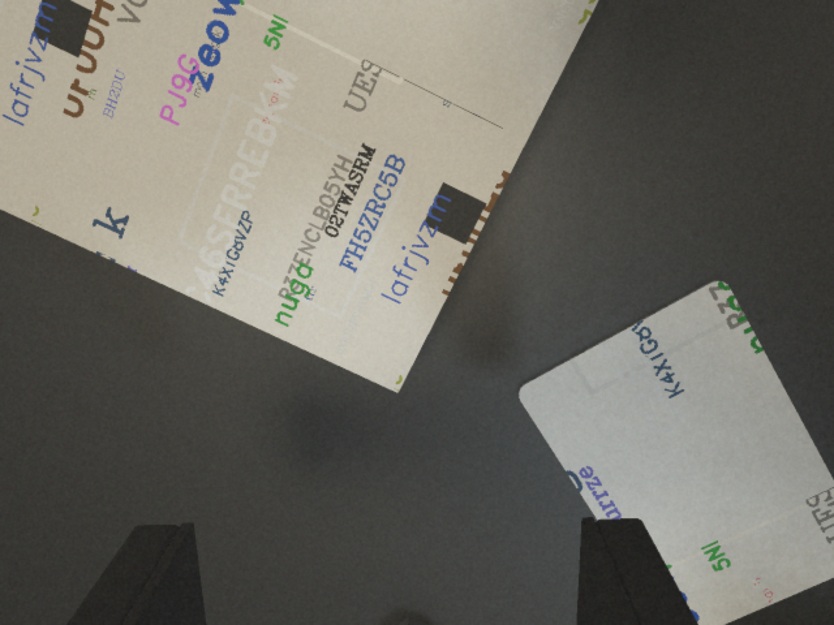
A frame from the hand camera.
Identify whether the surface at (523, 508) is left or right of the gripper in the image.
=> Right.
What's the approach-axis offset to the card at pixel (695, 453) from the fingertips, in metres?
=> 0.051 metres.
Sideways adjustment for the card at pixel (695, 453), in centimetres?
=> Right by 7.2 centimetres.
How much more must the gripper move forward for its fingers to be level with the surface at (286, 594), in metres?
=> 0.059 metres.
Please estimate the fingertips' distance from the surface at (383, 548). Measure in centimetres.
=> 6.6 centimetres.
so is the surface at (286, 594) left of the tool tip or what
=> Yes.
